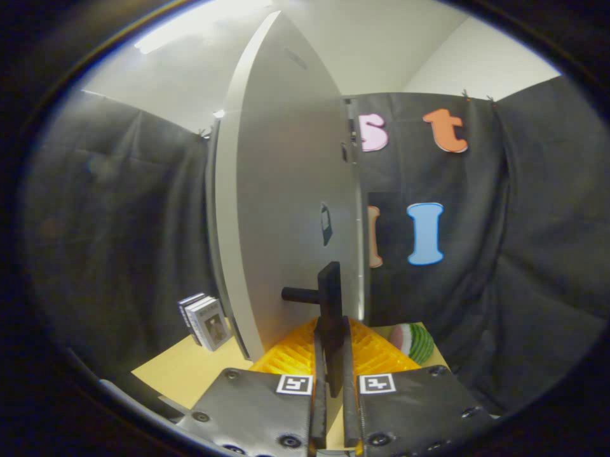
Camera distance of the watermelon slice at [413, 341] in cm?
52.1
Tell me how far into the scene pixel [395, 285] sits, measured from the camera. In cm, please.
77.5
Give the depth of pixel [403, 155] relative to the camera. In cm, please.
68.2
Is the separation between pixel [467, 164] and the camera under 30 cm?
No
Given pixel [216, 304] and pixel [192, 311], return the one farther from the camera.
pixel [216, 304]
What's the distance to pixel [469, 310] from the camera position in cm?
65.8
In this photo, does pixel [492, 319] lie less than 30 cm from the point the shot was taken from?
No
Measure the straight-line distance from pixel [395, 285] to the watermelon slice at [413, 341]. In cm, please.
30.2
